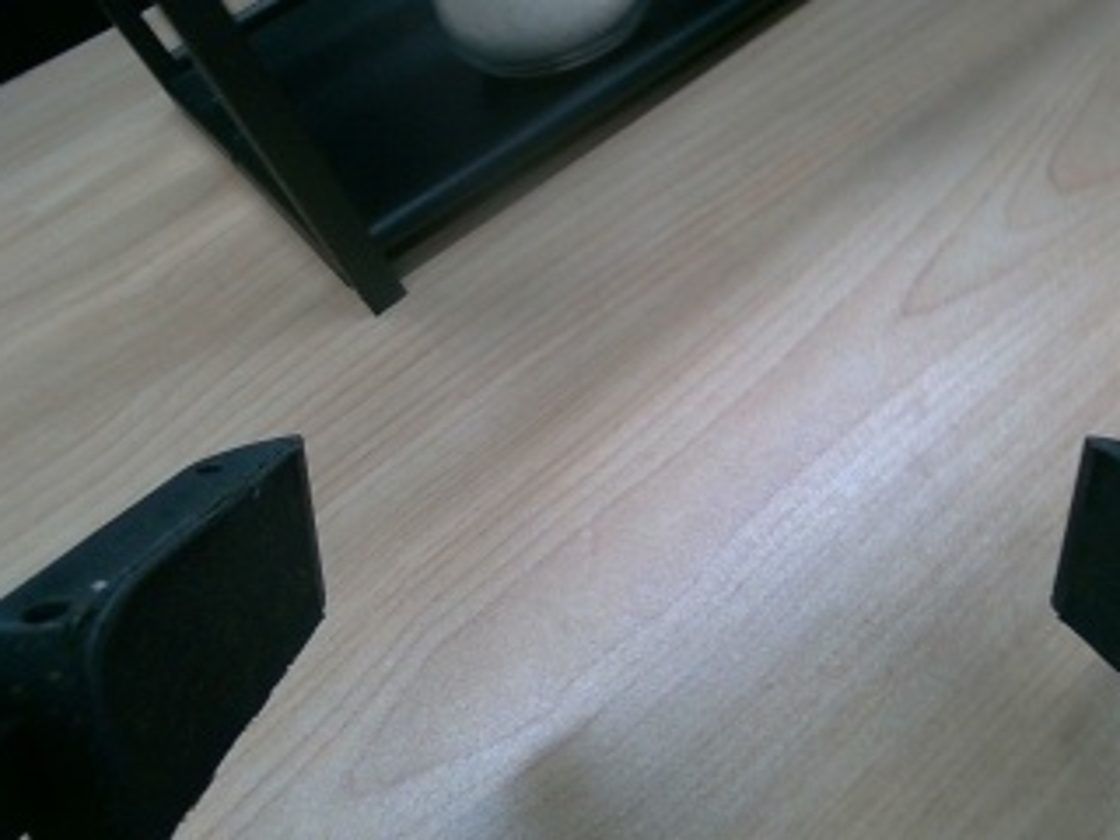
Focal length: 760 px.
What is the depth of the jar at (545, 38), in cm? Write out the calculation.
Real size ≈ 5.0 cm
Endpoints: (453, 38), (628, 38)
Size in pixels = 628 − 453 = 175 px
Distance = focal length × real size / size in pixels = 760 × 5.0 / 175 = 21.7 cm
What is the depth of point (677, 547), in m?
0.130
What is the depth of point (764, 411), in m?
0.142
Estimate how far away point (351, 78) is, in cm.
25.1
